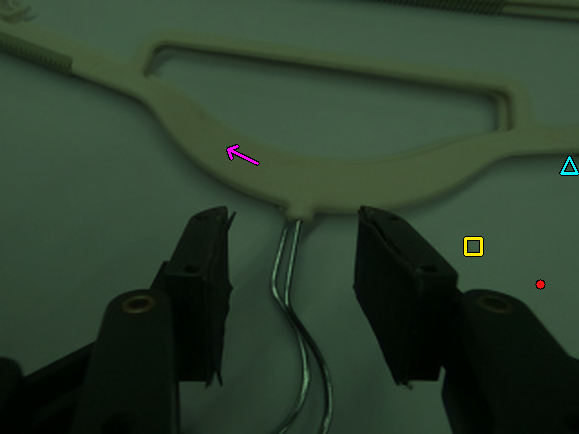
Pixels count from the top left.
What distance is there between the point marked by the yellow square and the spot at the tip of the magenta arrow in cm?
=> About 9.2cm
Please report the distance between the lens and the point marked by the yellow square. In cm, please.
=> About 13.9cm
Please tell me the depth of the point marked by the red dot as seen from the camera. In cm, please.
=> About 13.5cm
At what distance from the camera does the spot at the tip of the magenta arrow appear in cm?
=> About 14.6cm
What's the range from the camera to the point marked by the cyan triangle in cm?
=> About 15.6cm
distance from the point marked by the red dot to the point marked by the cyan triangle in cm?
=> About 5.2cm
